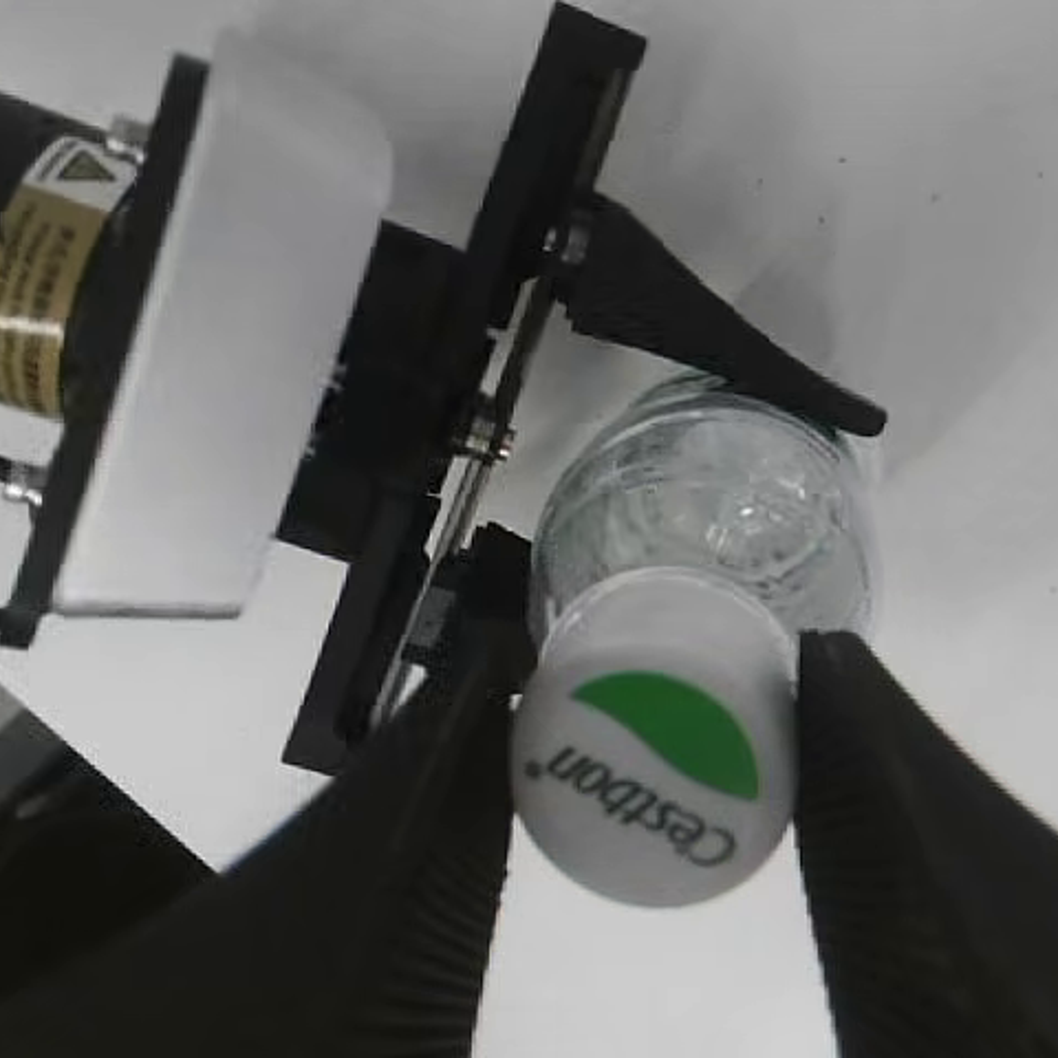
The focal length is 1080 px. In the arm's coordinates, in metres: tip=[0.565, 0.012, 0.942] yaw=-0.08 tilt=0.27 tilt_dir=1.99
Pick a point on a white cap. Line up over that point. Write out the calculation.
White cap: pixel (655, 717)
Where the gripper would land: (658, 715)
Offset right in the picture ~ 0.001 m
Offset up in the picture ~ 0.004 m
Picture right, in the arm's axes = (cos(yaw), sin(yaw)) = (cos(-0.08), sin(-0.08)) = (0.997, -0.080)
Picture up, in the arm's axes = (-sin(yaw), cos(yaw)) = (0.080, 0.997)
Move = offset right * picture right + offset up * picture up = 0.001 * (0.997, -0.080) + 0.004 * (0.080, 0.997) = (0.001, 0.004) m
Goal = tip + move = (0.565, 0.012) + (0.001, 0.004) = (0.566, 0.016) m
Length of the move = sqrt(0.001**2 + 0.004**2) = 0.004 m
Lined up already (within 0.02 m)? 0.004 < 0.02, so yes
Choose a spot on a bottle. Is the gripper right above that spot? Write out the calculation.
Bottle: pixel (704, 534)
Where the gripper would land: (658, 715)
Offset right in the picture ~ 0.001 m
Offset up in the picture ~ 0.009 m
Picture right, in the arm's axes = (cos(yaw), sin(yaw)) = (cos(-0.08), sin(-0.08)) = (0.997, -0.080)
Picture up, in the arm's axes = (-sin(yaw), cos(yaw)) = (0.080, 0.997)
Move = offset right * picture right + offset up * picture up = 0.001 * (0.997, -0.080) + 0.009 * (0.080, 0.997) = (0.002, 0.009) m
Goal = tip + move = (0.565, 0.012) + (0.002, 0.009) = (0.567, 0.021) m
Length of the move = sqrt(0.002**2 + 0.009**2) = 0.009 m
Lined up (within 0.02 m)? 0.009 < 0.02, so yes
